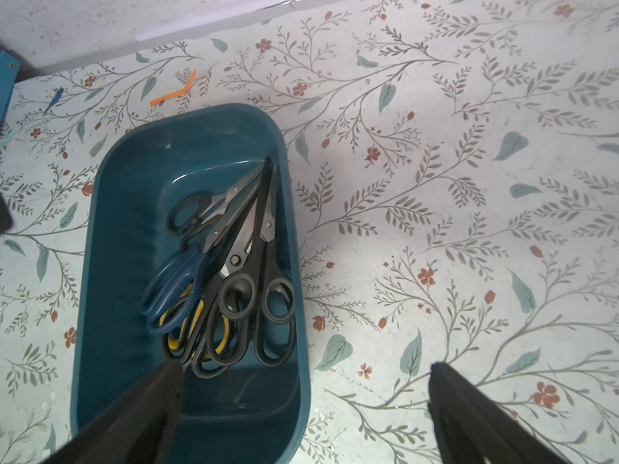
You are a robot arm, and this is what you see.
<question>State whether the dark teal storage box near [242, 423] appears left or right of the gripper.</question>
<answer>Hmm, left.</answer>
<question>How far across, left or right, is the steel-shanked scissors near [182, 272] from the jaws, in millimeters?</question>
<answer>116 millimeters left to line up with the steel-shanked scissors near [182, 272].</answer>
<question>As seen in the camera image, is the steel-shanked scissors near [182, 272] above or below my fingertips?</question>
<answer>The steel-shanked scissors near [182, 272] appears above the fingertips in the camera image.</answer>
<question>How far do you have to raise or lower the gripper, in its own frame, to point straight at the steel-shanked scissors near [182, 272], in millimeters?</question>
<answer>The gripper's vertical error to the steel-shanked scissors near [182, 272], expressed in its own frame, is 56 millimeters down.</answer>
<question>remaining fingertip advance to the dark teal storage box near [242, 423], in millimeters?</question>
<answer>63 millimeters.</answer>
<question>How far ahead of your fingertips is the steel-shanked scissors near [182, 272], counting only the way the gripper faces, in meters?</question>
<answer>Estimated 0.143 meters.</answer>
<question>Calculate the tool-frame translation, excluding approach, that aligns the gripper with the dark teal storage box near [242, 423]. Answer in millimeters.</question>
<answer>To line the gripper up with the dark teal storage box near [242, 423] in its own frame, it should move 50 millimeters left and 139 millimeters down.</answer>
